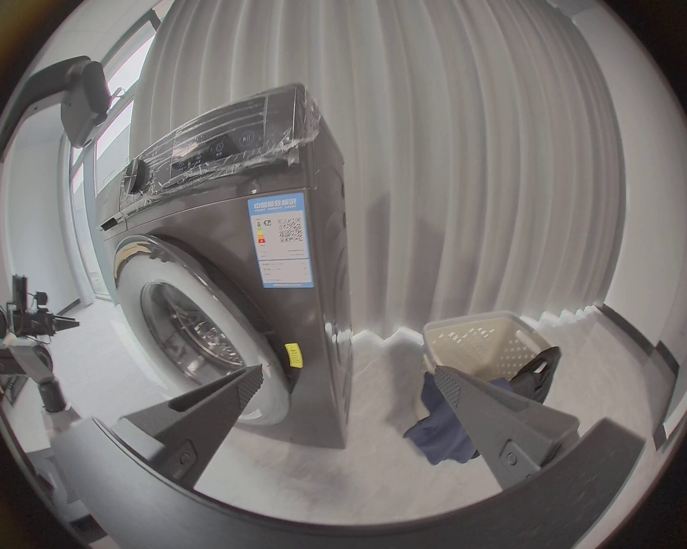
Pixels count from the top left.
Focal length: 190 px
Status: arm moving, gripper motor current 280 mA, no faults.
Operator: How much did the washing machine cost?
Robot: Can't tell from the photo.
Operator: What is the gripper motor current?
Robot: 280 mA
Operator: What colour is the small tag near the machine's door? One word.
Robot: Yellow
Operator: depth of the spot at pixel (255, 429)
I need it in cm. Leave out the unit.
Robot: 47.0
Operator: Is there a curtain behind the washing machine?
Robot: Yes, there is.
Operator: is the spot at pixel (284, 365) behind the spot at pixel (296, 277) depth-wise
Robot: Yep.
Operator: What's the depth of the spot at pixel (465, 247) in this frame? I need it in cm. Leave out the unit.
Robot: 75.5
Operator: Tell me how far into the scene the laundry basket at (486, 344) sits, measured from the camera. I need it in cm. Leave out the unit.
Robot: 57.1
